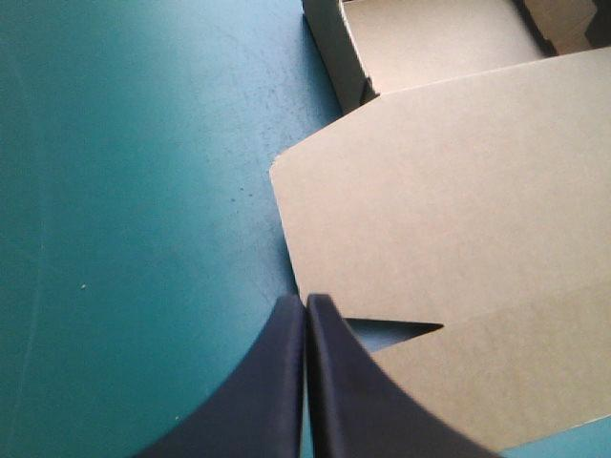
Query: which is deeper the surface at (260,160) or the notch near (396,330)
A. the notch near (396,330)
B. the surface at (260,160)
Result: B. the surface at (260,160)
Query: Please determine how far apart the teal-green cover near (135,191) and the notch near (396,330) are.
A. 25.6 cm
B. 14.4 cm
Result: A. 25.6 cm
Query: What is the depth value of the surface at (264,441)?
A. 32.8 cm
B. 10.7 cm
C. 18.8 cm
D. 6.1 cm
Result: D. 6.1 cm
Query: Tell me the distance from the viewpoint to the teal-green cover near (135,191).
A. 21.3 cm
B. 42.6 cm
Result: B. 42.6 cm
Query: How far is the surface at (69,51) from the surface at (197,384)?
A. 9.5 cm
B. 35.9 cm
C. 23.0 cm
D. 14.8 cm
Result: B. 35.9 cm
